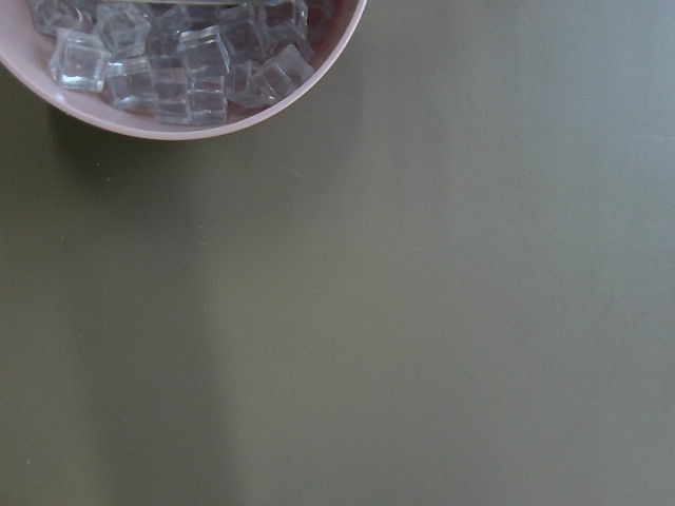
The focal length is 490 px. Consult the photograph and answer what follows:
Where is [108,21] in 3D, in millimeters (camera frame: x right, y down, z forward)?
(-122, -122, 257)

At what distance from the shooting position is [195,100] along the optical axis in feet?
0.905

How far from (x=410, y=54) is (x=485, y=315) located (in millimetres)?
191

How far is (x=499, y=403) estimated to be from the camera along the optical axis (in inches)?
14.18

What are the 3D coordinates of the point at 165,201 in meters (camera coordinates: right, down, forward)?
(-0.117, -0.033, 0.327)

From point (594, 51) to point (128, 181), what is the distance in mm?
335

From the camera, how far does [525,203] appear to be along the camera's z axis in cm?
34.9

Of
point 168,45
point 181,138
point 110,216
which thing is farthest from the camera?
point 110,216

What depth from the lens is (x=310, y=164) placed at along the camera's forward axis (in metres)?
0.333

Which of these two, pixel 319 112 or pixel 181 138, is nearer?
pixel 181 138

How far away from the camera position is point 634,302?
0.363 meters

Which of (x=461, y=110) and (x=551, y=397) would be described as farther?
(x=551, y=397)

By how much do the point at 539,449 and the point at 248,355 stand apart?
229 mm

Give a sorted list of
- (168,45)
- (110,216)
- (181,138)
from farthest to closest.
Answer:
(110,216) > (168,45) > (181,138)

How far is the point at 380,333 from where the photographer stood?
34.8cm

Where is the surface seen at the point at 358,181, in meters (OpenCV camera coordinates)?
(0.013, -0.048, 0.337)

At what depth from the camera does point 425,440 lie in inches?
14.08

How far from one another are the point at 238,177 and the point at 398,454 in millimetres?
229

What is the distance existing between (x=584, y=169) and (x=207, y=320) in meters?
0.289

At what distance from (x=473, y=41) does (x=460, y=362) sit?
0.226 metres

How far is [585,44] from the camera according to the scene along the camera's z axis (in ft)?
1.126

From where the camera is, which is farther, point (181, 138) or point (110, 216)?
point (110, 216)

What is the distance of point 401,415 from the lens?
1.163ft
